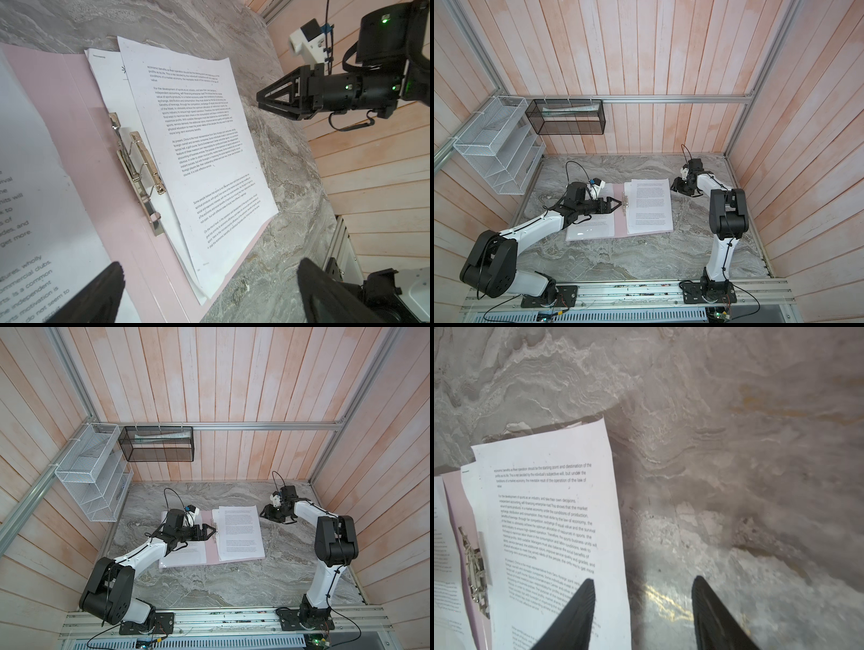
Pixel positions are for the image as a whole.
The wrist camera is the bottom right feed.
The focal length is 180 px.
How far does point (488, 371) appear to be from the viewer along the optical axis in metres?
0.20

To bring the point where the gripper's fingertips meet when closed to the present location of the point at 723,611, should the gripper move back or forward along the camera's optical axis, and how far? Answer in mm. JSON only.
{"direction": "back", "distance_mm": 23}

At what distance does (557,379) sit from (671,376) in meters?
0.11

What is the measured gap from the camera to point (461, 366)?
0.22 m

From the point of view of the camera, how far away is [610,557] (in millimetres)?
149

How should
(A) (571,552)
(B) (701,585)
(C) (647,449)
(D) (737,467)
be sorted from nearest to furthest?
(B) (701,585), (D) (737,467), (C) (647,449), (A) (571,552)

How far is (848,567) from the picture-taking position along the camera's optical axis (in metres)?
0.10

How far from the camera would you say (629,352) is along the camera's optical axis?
0.417 ft

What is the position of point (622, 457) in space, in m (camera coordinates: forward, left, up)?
(0.138, 0.022, 0.022)

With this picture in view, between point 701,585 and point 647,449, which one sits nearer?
point 701,585

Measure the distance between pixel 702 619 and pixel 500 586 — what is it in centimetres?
26.2

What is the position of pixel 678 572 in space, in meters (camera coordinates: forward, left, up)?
(0.130, -0.020, -0.056)

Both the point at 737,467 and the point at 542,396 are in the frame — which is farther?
the point at 542,396

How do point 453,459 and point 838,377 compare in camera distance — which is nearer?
point 838,377

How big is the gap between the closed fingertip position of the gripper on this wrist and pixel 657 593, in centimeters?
5.1

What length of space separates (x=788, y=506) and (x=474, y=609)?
412 mm

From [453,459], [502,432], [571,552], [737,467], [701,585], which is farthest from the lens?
[453,459]

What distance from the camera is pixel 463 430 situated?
0.759 ft

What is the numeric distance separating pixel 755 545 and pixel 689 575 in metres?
0.05

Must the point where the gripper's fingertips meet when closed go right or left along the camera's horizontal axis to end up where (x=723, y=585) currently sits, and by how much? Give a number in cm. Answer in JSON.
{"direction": "right", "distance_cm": 5.4}

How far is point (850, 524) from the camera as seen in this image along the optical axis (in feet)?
0.31

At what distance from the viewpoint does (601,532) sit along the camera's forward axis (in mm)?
150

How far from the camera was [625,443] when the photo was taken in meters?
0.14

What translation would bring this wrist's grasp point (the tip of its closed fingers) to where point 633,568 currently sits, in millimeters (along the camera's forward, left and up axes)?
(49, 6, -11)

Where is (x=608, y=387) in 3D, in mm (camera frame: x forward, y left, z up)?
(137, 32, 73)

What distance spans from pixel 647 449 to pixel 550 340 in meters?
0.13
